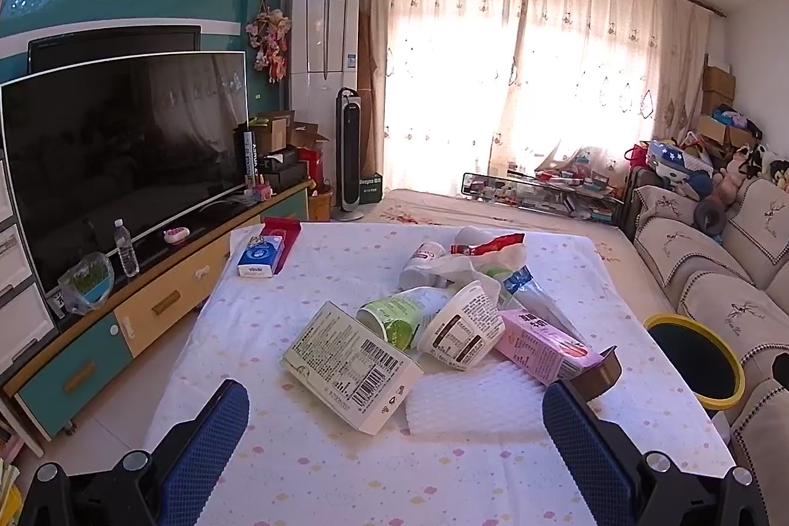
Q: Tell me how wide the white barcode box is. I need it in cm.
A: It measures about 7.4cm.
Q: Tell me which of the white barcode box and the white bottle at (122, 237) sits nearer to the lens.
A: The white barcode box is nearer.
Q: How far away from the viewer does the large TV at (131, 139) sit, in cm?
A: It's 119.3cm away.
